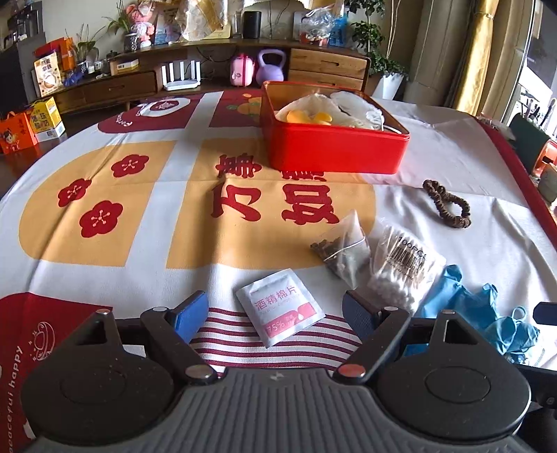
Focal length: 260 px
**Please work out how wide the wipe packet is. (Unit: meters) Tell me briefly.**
Maybe 0.049 m.

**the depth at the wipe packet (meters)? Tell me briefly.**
Maybe 0.179 m.

